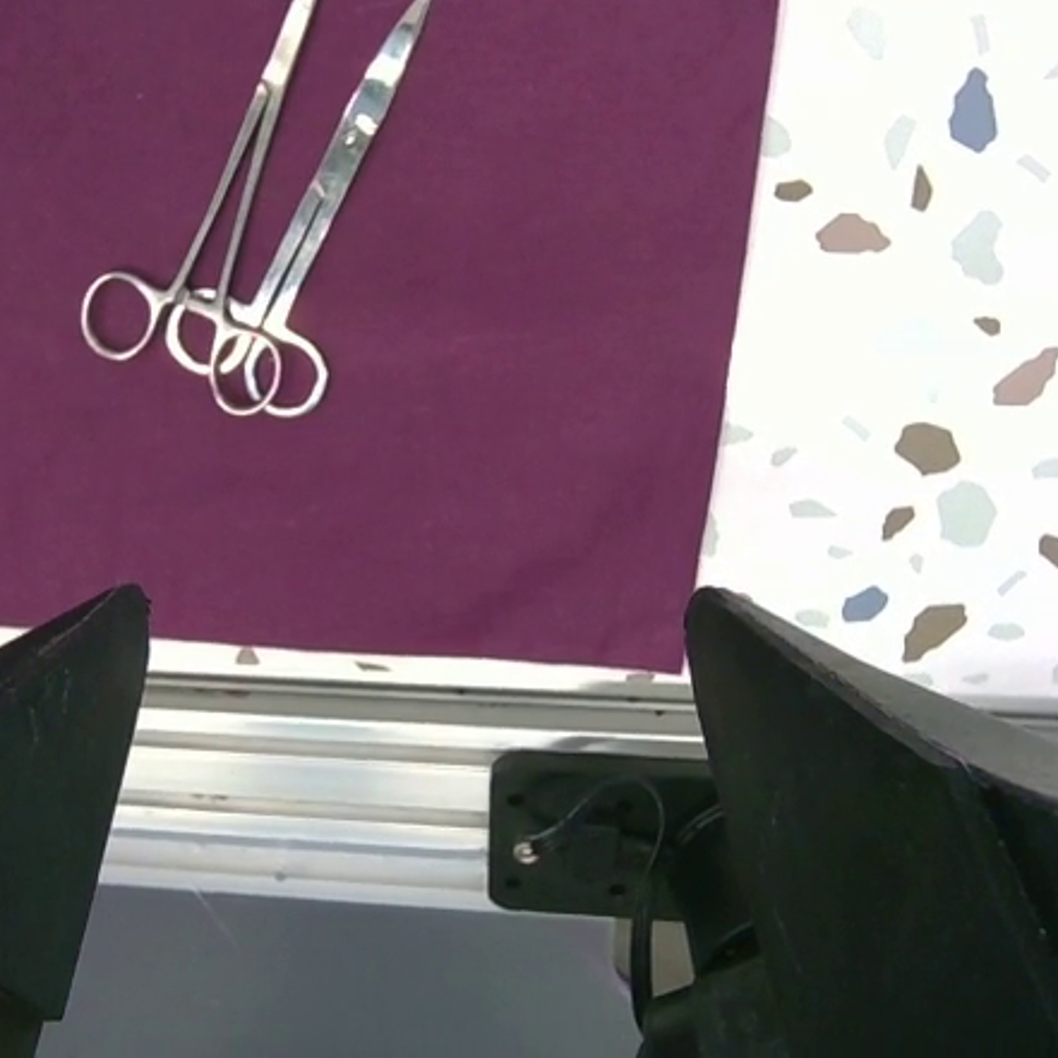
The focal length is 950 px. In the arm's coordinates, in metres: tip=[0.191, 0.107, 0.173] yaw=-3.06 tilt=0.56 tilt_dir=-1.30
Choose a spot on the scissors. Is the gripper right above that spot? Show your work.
Scissors: at (209, 303)
Going straight down, the gripper lands at: (478, 388)
Offset right in the image: about -0.086 m
Offset up in the image: about 0.026 m
Image right, in the arm's axes = (cos(yaw), sin(yaw)) = (cos(-3.06), sin(-3.06)) = (-0.997, -0.082)
Image up, in the arm's axes = (-sin(yaw), cos(yaw)) = (0.082, -0.997)
Move = offset right * image right + offset up * image up = -0.086 * (-0.997, -0.082) + 0.026 * (0.082, -0.997) = (0.088, -0.019) m
New position = tip + move = (0.191, 0.107) + (0.088, -0.019) = (0.279, 0.088) m
Length of the move = sqrt(0.088^2 + (-0.019)^2) = 0.090 m
Lined up (within 0.02 m)? 0.090 >= 0.02, so no
